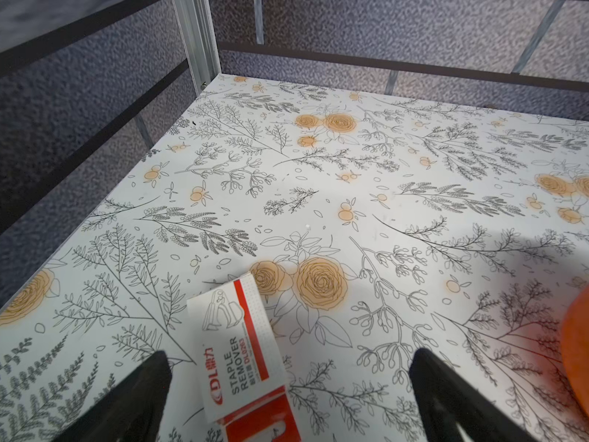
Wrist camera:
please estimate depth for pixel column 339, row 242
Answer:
About 21 centimetres.
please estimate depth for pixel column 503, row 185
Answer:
About 25 centimetres.
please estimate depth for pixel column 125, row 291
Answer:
About 18 centimetres.
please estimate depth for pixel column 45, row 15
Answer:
About 19 centimetres.
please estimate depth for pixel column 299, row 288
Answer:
About 18 centimetres.
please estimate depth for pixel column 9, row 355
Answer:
About 15 centimetres.
